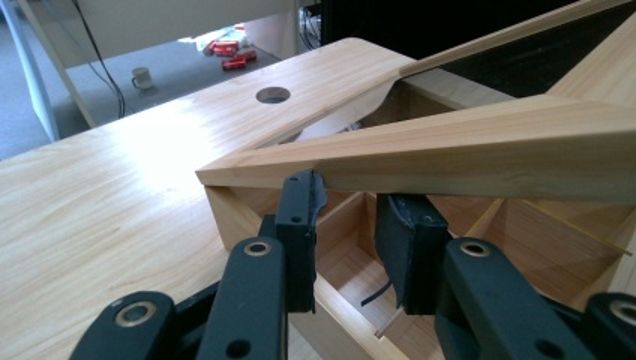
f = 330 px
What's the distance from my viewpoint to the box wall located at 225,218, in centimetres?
about 23.0 centimetres
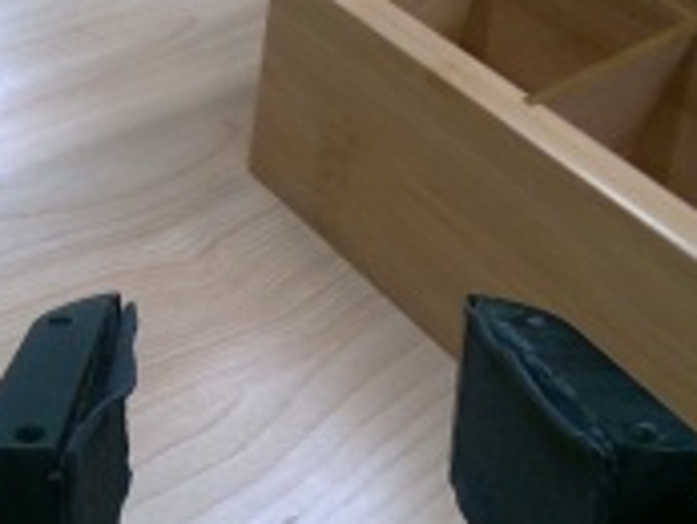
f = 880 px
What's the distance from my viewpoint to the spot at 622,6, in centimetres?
about 26.0 centimetres
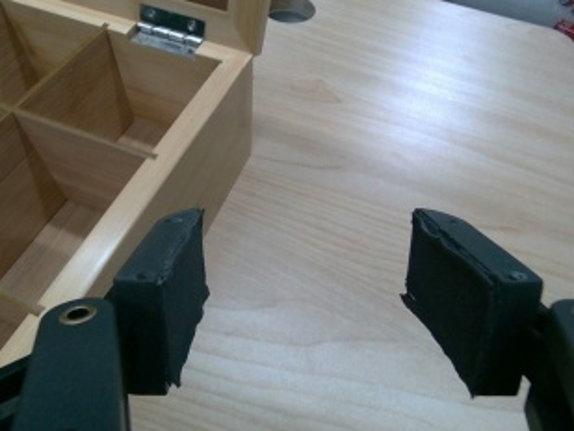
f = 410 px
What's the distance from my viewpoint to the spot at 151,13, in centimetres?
about 20.9 centimetres
